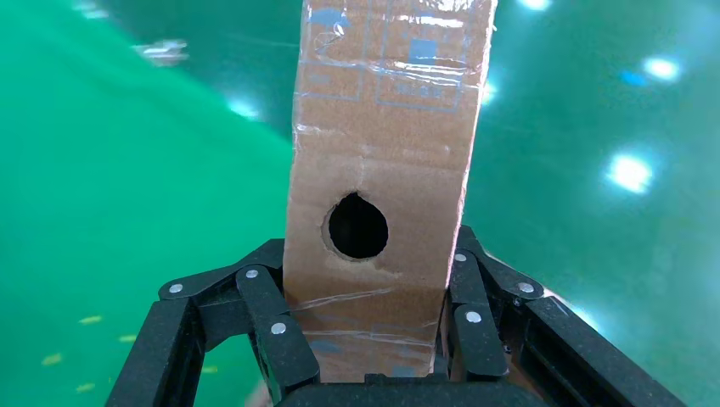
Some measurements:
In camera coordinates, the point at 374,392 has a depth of 7 cm.
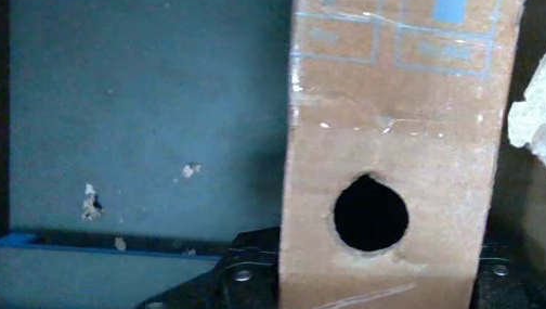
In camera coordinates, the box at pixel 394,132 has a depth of 10 cm.
